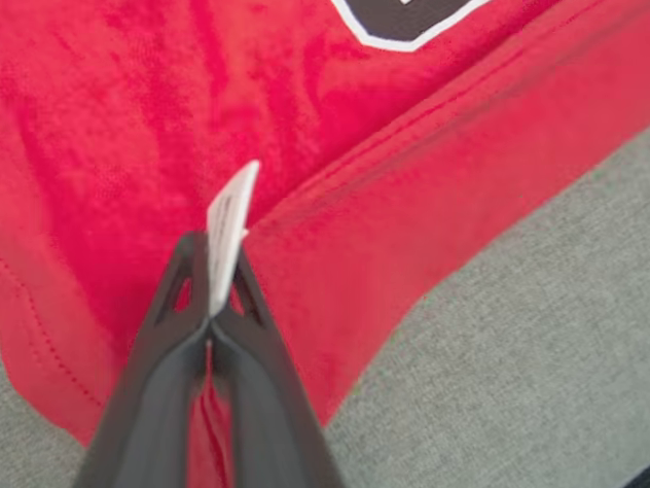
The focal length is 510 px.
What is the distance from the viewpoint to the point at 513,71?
15.6cm

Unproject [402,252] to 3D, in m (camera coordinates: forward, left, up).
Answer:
(0.151, -0.021, -0.002)

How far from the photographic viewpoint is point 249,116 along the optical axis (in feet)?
0.441

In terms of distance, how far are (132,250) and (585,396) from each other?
0.145m

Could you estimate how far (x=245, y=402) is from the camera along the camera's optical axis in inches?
2.71

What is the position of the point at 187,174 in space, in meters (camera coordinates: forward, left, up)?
(0.129, 0.036, 0.019)

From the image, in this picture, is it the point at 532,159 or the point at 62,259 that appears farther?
the point at 532,159

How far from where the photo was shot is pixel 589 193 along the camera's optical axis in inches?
6.78

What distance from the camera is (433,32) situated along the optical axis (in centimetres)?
15.0

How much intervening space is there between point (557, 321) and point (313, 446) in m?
0.126

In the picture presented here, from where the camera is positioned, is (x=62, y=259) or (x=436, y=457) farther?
(x=436, y=457)

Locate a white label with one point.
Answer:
(233, 209)

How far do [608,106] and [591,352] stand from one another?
75mm

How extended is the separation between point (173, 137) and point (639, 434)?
176mm

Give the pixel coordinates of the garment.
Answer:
(112, 53)

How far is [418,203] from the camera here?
0.152 metres

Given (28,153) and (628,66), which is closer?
(28,153)

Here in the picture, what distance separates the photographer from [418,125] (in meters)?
0.149

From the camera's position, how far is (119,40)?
0.405 feet
